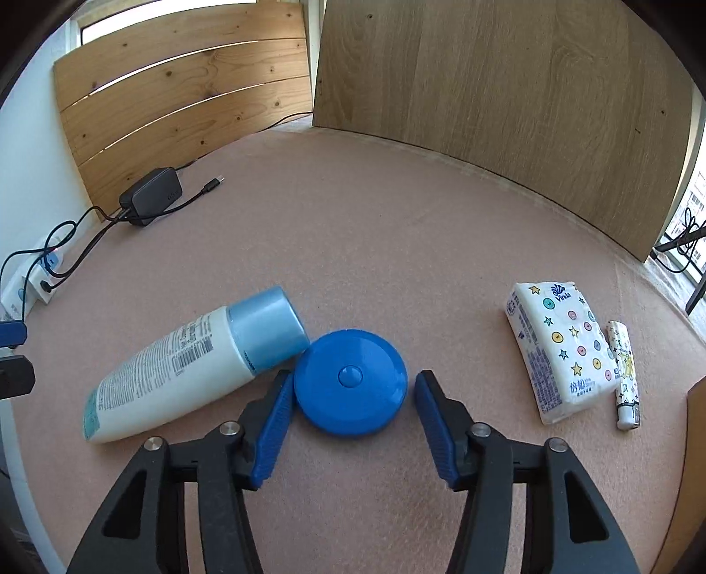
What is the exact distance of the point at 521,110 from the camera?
214 mm

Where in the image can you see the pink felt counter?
(397, 230)

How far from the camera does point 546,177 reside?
9.57 inches

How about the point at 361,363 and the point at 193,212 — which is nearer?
the point at 361,363

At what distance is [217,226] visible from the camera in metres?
0.207

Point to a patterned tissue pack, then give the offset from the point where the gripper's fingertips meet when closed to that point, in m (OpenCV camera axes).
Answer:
[558,353], offset (0.096, -0.014, -0.028)

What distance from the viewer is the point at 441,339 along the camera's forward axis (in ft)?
0.460

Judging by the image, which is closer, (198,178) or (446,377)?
(446,377)

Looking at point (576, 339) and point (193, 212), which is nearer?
point (576, 339)

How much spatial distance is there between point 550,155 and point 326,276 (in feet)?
0.998

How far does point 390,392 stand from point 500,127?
330 millimetres

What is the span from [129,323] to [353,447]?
0.171 metres

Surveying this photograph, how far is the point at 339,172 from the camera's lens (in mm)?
262

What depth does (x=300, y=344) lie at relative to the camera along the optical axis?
0.118 meters

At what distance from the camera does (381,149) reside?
1.014 ft

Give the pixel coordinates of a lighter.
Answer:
(625, 375)

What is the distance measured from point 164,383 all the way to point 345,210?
18.1cm

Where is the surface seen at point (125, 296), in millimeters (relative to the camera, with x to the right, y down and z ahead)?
(-183, -8, 161)

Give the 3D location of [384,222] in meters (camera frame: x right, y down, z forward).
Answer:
(0.024, -0.065, 0.203)

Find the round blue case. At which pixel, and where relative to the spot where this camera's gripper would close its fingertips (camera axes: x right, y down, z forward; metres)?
(351, 382), offset (-0.002, -0.005, -0.018)

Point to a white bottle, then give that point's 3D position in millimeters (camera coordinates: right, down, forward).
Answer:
(190, 362), at (-70, 24, 100)

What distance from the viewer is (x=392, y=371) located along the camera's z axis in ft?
0.377
